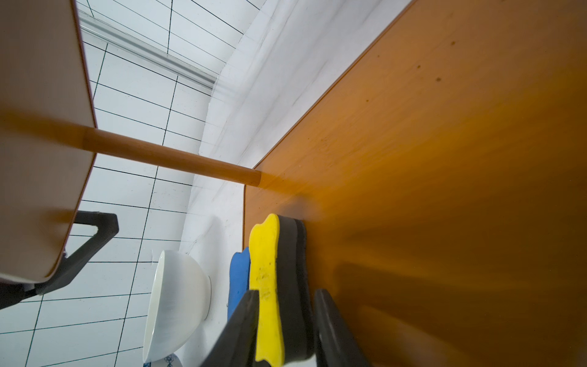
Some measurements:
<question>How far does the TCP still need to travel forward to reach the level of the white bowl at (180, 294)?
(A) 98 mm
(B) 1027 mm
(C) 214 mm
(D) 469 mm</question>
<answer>(A) 98 mm</answer>
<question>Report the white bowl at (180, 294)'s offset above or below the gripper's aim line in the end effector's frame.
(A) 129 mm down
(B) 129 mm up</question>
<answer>(A) 129 mm down</answer>
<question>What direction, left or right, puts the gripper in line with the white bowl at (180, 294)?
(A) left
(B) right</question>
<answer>(A) left</answer>
